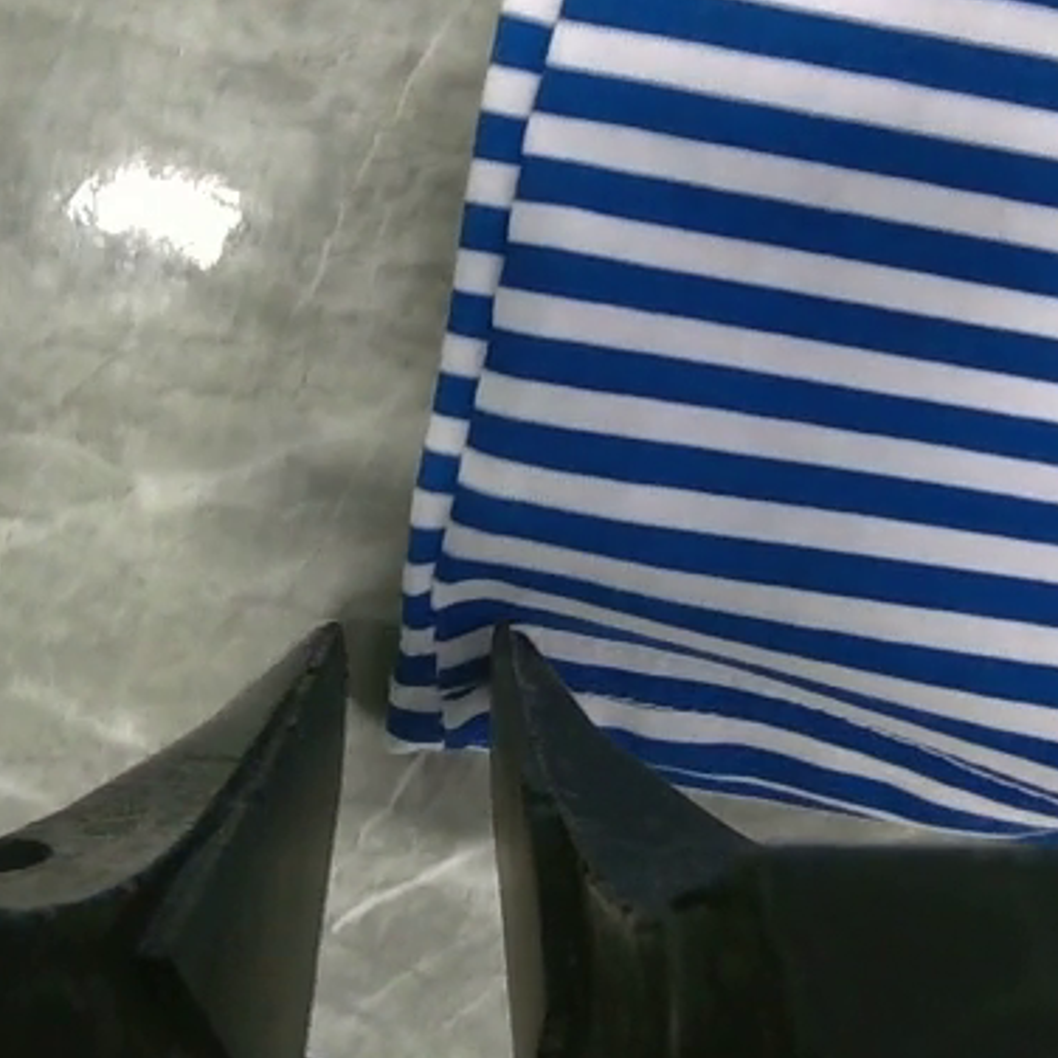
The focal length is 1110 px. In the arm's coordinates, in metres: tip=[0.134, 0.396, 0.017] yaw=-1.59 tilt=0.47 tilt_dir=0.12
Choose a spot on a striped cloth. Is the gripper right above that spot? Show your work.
Striped cloth: pixel (884, 415)
Going straight down, the gripper lands at: (413, 660)
Error right in the picture ≈ 0.057 m
Error up in the picture ≈ 0.036 m
Picture right, in the arm's axes = (cos(yaw), sin(yaw)) = (cos(-1.59), sin(-1.59)) = (-0.019, -1.000)
Picture up, in the arm's axes = (-sin(yaw), cos(yaw)) = (1.000, -0.019)
Move = error right · picture right + error up · picture up = 0.057 · (-0.019, -1.000) + 0.036 · (1.000, -0.019) = (0.035, -0.058) m
New position = tip + move = (0.134, 0.396) + (0.035, -0.058) = (0.169, 0.338) m
Length of the move = √(0.035² + (-0.058)²) = 0.068 m
Lined up (within 0.02 m)? 0.068 ≥ 0.02, so no
